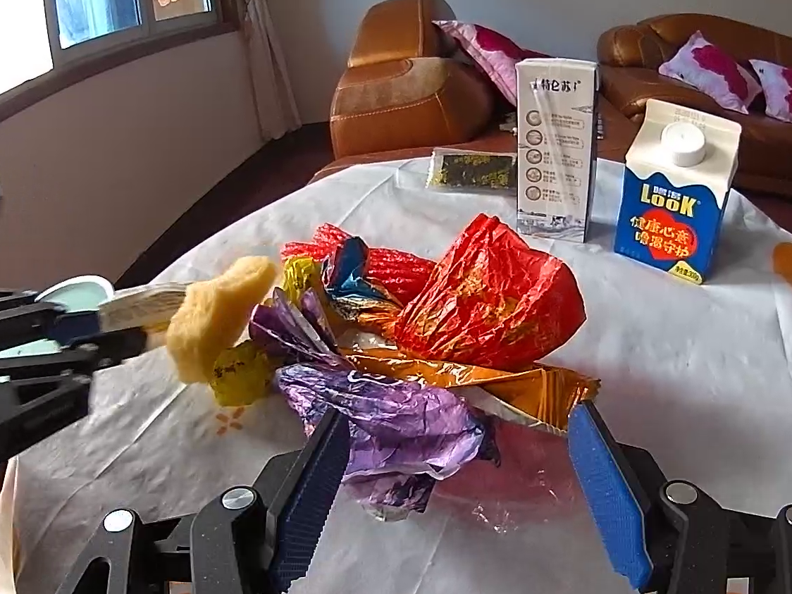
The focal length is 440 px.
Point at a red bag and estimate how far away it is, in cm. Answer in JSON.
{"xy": [497, 302], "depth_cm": 16.4}
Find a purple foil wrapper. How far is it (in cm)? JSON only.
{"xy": [407, 426], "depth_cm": 14.3}
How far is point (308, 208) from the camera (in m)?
0.366
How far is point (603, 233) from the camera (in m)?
0.320
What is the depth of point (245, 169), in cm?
211.6
